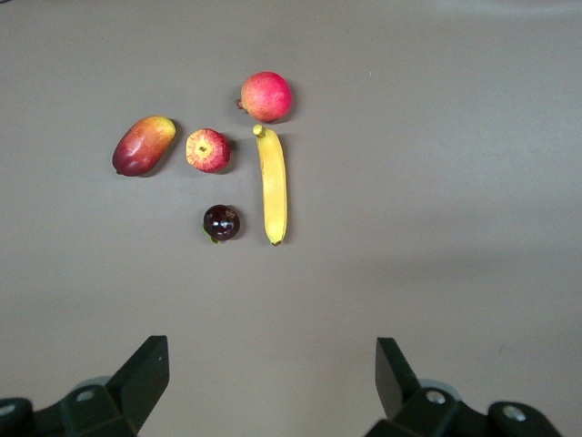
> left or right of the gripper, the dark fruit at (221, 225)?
left
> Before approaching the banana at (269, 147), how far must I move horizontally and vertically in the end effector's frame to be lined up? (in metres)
The gripper should go 0.029m to the left and 0.144m up.
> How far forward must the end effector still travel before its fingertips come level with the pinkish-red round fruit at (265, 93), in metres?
Something like 0.382m.
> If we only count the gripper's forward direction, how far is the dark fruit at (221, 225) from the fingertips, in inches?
Estimated 16.0in.
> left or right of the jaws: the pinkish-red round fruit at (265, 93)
I'm going with left.
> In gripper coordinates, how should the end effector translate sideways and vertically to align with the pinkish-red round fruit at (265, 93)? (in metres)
Move 0.032m to the left and 0.222m up.
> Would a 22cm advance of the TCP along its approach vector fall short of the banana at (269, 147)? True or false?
True.
